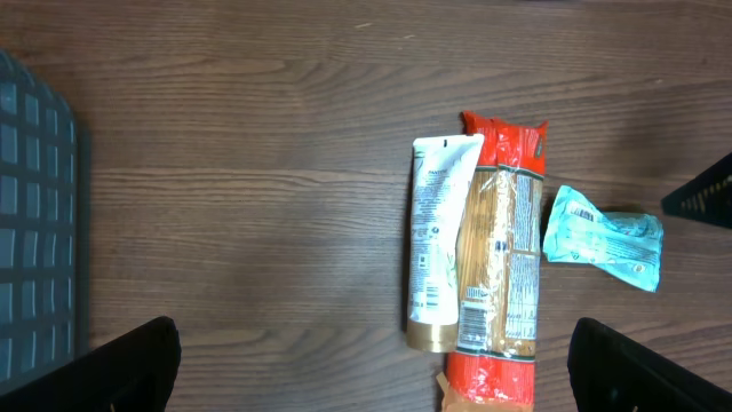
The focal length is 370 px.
In this image, the depth of the point at (360, 223) is roughly 39.0cm.
The point at (58, 325) is at a depth of 31.1cm.
The z-distance from the camera to the point at (285, 246) is 38.1cm.
The z-distance from the camera to the point at (376, 364) is 37.5cm.
Measured from the camera, the point at (98, 123) is 37.8cm away.
The Euclidean distance from the point at (98, 123) to the point at (58, 325) measures 19.9cm.
The z-distance from the camera to the point at (162, 62) is 39.1cm.
From where the picture was taken, the point at (459, 308) is about 36.1cm away.
